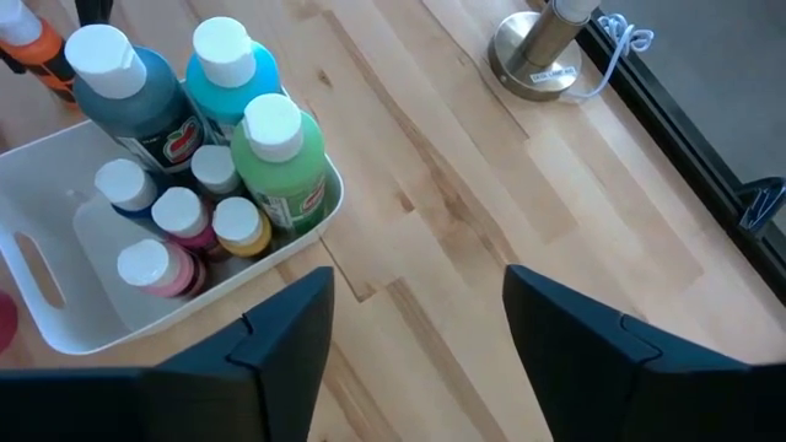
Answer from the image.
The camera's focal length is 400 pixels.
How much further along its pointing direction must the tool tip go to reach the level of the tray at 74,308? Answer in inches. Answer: Roughly 4.9 inches.
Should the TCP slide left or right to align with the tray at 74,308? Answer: Left.
